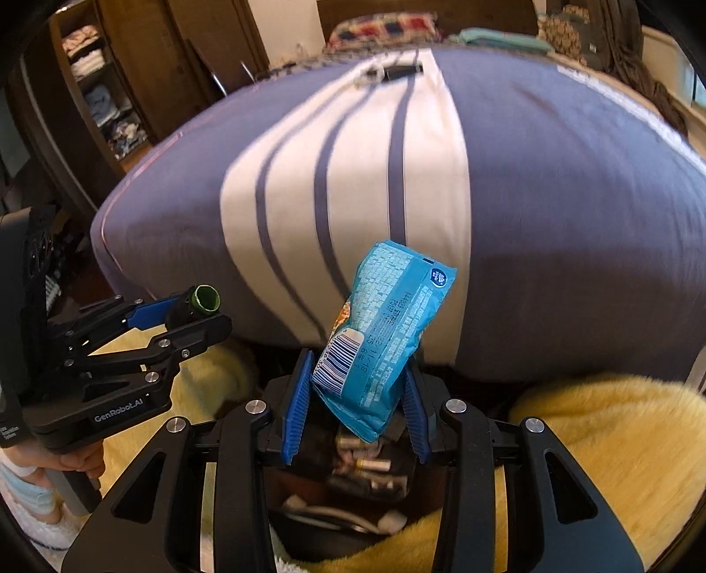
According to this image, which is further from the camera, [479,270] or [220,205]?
[220,205]

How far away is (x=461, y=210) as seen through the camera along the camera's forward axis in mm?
150

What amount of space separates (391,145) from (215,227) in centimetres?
16.5

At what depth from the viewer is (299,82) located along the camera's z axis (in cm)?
51.1

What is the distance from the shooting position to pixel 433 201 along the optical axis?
0.509ft

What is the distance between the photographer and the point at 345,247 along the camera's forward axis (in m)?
0.187

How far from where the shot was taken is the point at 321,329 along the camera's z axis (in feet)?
0.967

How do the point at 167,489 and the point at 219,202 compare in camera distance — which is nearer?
the point at 167,489

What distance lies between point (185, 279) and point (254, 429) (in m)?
0.285

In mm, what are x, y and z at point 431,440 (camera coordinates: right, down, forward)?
(22, 42, 65)

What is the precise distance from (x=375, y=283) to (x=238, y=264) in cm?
16.7

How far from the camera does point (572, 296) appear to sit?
0.482 feet

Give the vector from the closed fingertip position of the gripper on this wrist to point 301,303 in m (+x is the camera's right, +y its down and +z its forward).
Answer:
(-0.050, -0.023, 0.129)

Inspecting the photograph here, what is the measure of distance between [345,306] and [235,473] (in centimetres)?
8.1

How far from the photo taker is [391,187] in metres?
0.162

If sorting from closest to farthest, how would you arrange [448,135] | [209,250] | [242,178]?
[448,135], [242,178], [209,250]

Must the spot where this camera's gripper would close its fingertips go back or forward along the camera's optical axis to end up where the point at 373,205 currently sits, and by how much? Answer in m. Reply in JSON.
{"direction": "forward", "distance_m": 0.039}

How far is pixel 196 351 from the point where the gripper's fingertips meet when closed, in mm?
90

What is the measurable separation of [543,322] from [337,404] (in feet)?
0.574

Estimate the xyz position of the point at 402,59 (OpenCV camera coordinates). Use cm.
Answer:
(13.1, -60.3, 50.9)

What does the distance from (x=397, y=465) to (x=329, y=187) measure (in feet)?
1.609

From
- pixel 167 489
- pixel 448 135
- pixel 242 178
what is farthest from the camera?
pixel 242 178

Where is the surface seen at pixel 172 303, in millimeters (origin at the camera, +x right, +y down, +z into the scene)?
(-129, 9, 165)

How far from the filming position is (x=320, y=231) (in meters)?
0.186

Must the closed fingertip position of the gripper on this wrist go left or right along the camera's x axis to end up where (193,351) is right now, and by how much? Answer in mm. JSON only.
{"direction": "left", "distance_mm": 91}

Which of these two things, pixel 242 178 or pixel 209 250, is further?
pixel 209 250

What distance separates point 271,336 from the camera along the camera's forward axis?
371 mm
